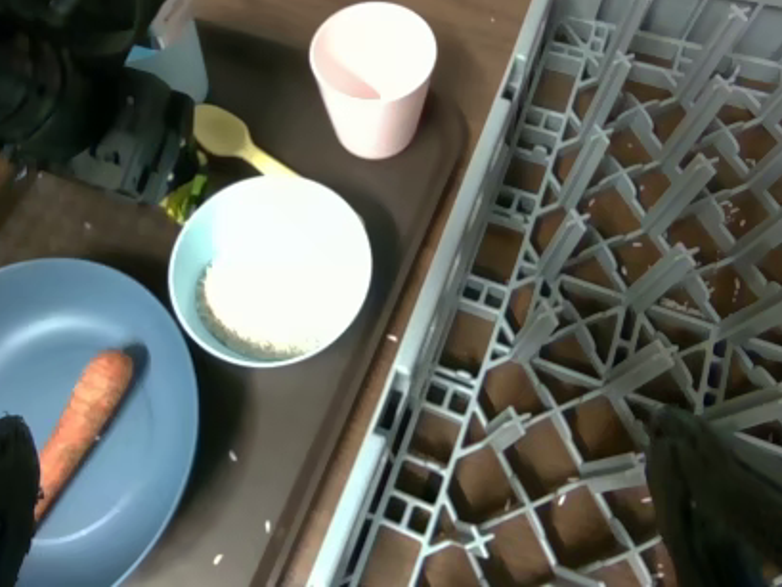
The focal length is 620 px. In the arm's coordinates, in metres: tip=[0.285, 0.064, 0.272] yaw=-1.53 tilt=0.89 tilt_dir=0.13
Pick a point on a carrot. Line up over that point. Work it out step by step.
Carrot: pixel (102, 385)
Where the gripper would land: (384, 520)
Error right in the image ≈ -0.163 m
Error up in the image ≈ 0.072 m
Image right, in the arm's axes = (cos(yaw), sin(yaw)) = (cos(-1.53), sin(-1.53)) = (0.041, -0.999)
Image up, in the arm's axes = (-sin(yaw), cos(yaw)) = (0.999, 0.041)
Move = error right · image right + error up · image up = -0.163 · (0.041, -0.999) + 0.072 · (0.999, 0.041) = (0.065, 0.166) m
New position = tip + move = (0.285, 0.064) + (0.065, 0.166) = (0.350, 0.230) m
Distance to move = √(0.065² + 0.166²) = 0.178 m
Lined up to begin with (within 0.02 m)? 0.178 ≥ 0.02, so no
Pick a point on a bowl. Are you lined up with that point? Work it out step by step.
Bowl: pixel (278, 236)
Where the gripper would land: (384, 520)
Error right in the image ≈ -0.063 m
Error up in the image ≈ 0.170 m
Image right, in the arm's axes = (cos(yaw), sin(yaw)) = (cos(-1.53), sin(-1.53)) = (0.041, -0.999)
Image up, in the arm's axes = (-sin(yaw), cos(yaw)) = (0.999, 0.041)
Move = error right · image right + error up · image up = -0.063 · (0.041, -0.999) + 0.170 · (0.999, 0.041) = (0.167, 0.070) m
New position = tip + move = (0.285, 0.064) + (0.167, 0.070) = (0.452, 0.134) m
Distance to move = √(0.167² + 0.070²) = 0.181 m
Lined up (within 0.02 m)? 0.181 ≥ 0.02, so no
